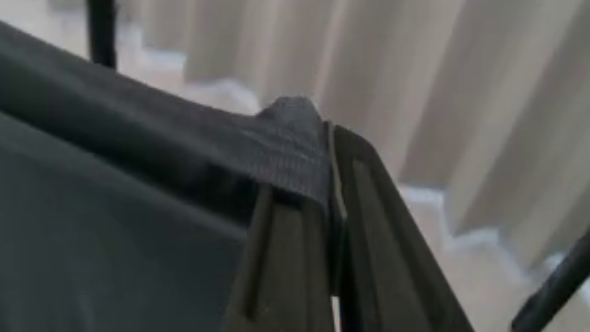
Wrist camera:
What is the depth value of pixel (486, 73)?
about 1.3 m
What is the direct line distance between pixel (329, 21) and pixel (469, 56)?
about 0.3 m
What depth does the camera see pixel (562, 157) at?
about 1.3 m
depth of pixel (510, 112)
about 1.3 m
